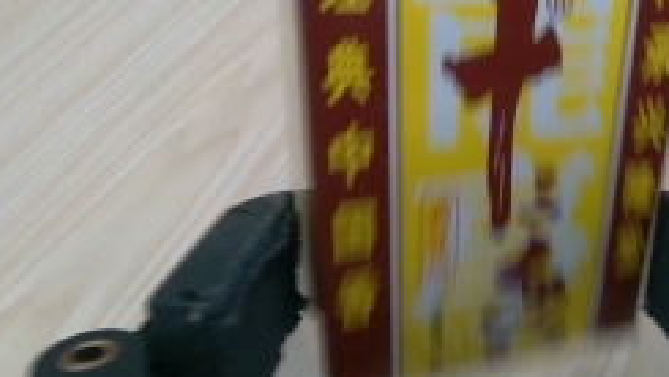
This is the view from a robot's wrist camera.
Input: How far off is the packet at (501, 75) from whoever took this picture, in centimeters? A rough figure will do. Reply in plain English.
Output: The camera sees the packet at (501, 75) at a depth of 8 cm.
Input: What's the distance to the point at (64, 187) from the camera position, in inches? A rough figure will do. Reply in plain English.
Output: The range from the camera to the point at (64, 187) is 9 in.
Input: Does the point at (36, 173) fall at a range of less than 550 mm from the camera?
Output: Yes
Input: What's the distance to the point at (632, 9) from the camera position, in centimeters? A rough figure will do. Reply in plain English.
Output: The distance between the lens and the point at (632, 9) is 8 cm.
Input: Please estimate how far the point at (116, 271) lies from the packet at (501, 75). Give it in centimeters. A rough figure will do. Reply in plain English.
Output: The vector from the point at (116, 271) to the packet at (501, 75) has a length of 17 cm.
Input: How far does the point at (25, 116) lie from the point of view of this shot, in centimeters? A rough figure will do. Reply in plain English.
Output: Relative to the camera, the point at (25, 116) sits at a depth of 27 cm.
